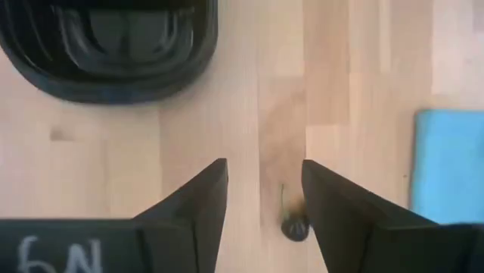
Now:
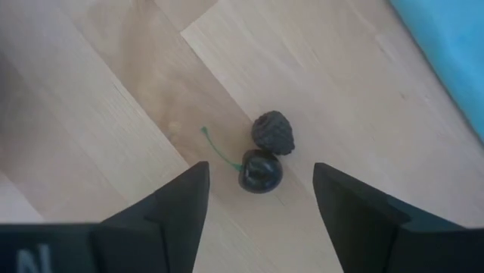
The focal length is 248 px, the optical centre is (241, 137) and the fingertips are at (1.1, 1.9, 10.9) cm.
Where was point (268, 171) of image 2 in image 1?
[302, 232]
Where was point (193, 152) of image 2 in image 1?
[266, 190]
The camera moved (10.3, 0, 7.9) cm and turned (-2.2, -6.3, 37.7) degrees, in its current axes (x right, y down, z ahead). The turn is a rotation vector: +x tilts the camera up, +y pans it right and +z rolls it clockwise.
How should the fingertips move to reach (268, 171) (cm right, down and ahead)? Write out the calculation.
Same point in image 1: (302, 232)
Lens distortion: small
Without the rotation = (302, 232) rotated by (2.2, 6.3, -37.7) degrees = (374, 158)
Disparity in x = 374 - 268 = 106 px
Pixels from centre = 374 - 241 = 133 px
Depth = (focal length * move right - pixels from centre * move ahead) / disparity = (248 * 10.3 - 133 * 7.9) / 106 = (2554.4 - 1050.7) / 106 = 1503.7 / 106 = 14.2 cm
Right of the camera = (x - centre x) * depth / focal length = (268 - 241) * 14.2 / 248 = 1.5 cm
Down from the camera = (y - centre y) * depth / focal length = (171 - 137) * 14.2 / 248 = 1.9 cm
Offset = (right, down, depth) - fingertips = (1.5, 1.9, 14.2) - (1.1, 1.9, 10.9) = (0.4, 0.0, 3.3) cm
If I closed now, would that point be between the fingertips? no
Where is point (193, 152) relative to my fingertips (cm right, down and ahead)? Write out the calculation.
Same point in image 1: (266, 190)
Lens distortion: small
Without the rotation = (266, 190) rotated by (2.2, 6.3, -37.7) degrees = (317, 146)
Disparity in x = 317 - 193 = 124 px
Pixels from centre = 317 - 241 = 76 px
Depth = (focal length * move right - pixels from centre * move ahead) / disparity = (248 * 10.3 - 76 * 7.9) / 124 = (2554.4 - 600.4) / 124 = 1954 / 124 = 15.8 cm
Right of the camera = (x - centre x) * depth / focal length = (193 - 241) * 15.8 / 248 = -3.1 cm
Down from the camera = (y - centre y) * depth / focal length = (152 - 137) * 15.8 / 248 = 1.0 cm
Offset = (right, down, depth) - fingertips = (-3.1, 1.0, 15.8) - (1.1, 1.9, 10.9) = (-4.2, -0.9, 4.9) cm
If I closed now, would that point be between the fingertips? no
